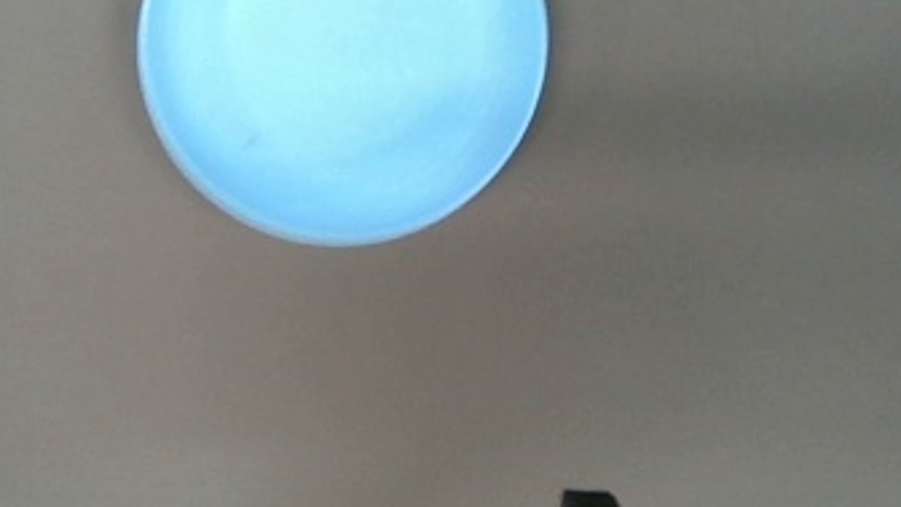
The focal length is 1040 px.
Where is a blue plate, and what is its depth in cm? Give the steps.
Location: (347, 38)
Edge pixels: (138, 42), (548, 42)
Size in pixels = 548 - 138 = 410 px
True size ≈ 20.1 cm
Distance = focal length · true size / size in pixels = 1040 · 20.1 / 410 = 51.0 cm
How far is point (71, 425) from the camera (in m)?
0.605
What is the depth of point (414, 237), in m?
0.567
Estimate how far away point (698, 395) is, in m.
0.595
